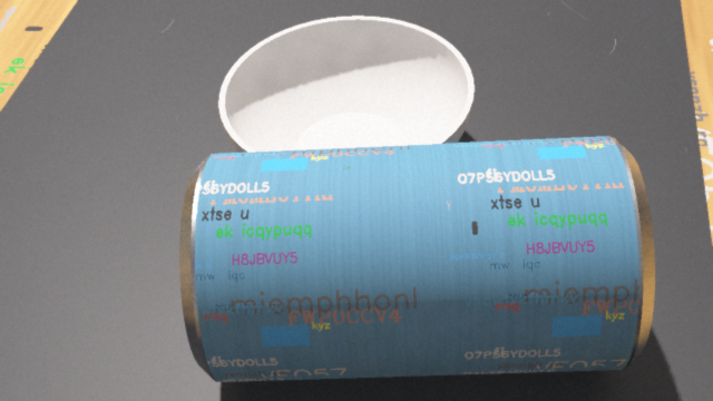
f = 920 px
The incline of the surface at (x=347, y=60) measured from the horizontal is 52°.
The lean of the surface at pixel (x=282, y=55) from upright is 18°.
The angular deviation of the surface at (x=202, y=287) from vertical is 38°.
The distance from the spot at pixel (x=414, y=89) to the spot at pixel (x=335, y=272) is 5.5 inches.
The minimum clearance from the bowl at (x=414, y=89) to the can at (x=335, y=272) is 0.2 inches.
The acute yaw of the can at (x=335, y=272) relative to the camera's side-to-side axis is 1°.
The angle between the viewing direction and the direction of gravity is 45°.
